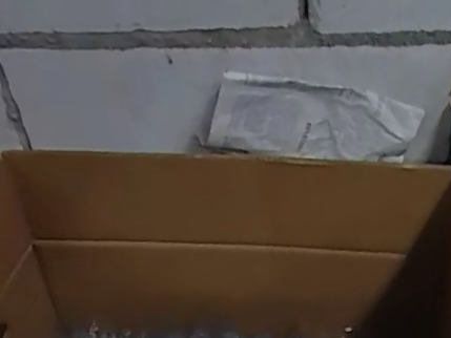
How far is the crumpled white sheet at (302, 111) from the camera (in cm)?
76.3
